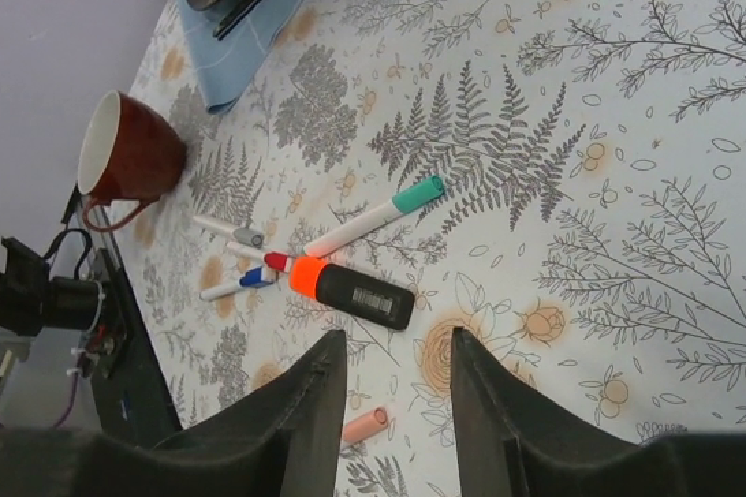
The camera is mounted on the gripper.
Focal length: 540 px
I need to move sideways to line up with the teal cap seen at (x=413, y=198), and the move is 6 millimetres right.
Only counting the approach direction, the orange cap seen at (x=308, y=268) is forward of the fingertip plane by 152 millimetres.
